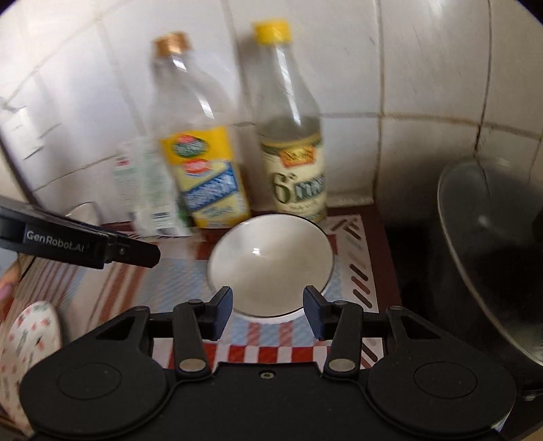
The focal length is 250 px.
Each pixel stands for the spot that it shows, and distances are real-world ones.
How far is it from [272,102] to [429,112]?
19.2 centimetres

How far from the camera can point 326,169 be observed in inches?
12.40

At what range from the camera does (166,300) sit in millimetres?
288

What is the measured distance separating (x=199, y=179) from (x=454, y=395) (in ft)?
0.880

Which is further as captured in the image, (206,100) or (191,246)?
(191,246)

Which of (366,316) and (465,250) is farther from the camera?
(465,250)

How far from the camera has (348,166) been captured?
1.005 ft

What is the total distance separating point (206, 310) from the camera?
101mm

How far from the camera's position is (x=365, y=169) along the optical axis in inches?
12.01

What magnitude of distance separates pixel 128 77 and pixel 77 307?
338 millimetres

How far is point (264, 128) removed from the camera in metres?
0.227

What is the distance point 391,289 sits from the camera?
0.244m

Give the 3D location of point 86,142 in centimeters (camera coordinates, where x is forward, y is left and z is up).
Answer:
(30.0, 28.3, 14.7)

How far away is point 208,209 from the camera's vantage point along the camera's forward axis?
289 mm

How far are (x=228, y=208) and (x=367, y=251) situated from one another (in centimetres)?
17.1

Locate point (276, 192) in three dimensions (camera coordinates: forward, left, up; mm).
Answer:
(270, -10, 47)

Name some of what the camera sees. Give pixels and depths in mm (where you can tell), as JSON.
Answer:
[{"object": "floral plate", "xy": [29, 353]}, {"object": "vinegar bottle", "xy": [292, 146], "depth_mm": 220}, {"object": "yellow-labelled cooking wine bottle", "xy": [201, 160], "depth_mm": 241}, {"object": "glass lid", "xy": [492, 258]}]

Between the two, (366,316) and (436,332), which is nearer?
(436,332)
